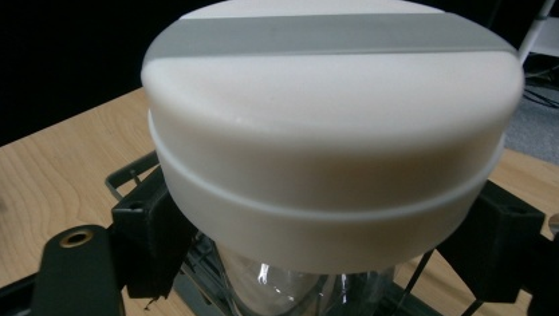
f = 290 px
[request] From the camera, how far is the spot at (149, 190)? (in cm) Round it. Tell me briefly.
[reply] From the viewpoint of this photo, the spot at (149, 190) is 7 cm away.
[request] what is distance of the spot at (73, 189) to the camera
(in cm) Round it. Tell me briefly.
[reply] The range from the camera to the spot at (73, 189) is 30 cm.
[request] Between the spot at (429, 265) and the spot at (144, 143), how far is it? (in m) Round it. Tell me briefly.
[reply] The real-world distance between the spot at (144, 143) and the spot at (429, 265) is approximately 0.33 m.
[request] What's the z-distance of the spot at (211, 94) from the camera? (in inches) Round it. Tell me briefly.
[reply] The estimated depth of the spot at (211, 94) from the camera is 2 in.
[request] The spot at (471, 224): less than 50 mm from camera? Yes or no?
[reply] No.
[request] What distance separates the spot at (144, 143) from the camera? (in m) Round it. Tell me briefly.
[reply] The depth of the spot at (144, 143) is 0.36 m.
